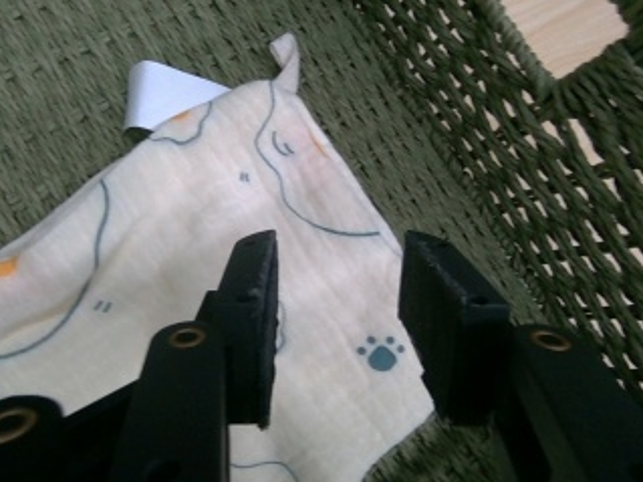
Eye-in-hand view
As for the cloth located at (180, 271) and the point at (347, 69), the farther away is the point at (347, 69).
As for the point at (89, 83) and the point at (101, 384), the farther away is the point at (89, 83).
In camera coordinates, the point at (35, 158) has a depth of 17 cm.
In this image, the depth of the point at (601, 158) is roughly 15 cm.
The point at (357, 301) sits 17 cm from the camera.
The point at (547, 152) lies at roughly 17 cm from the camera.
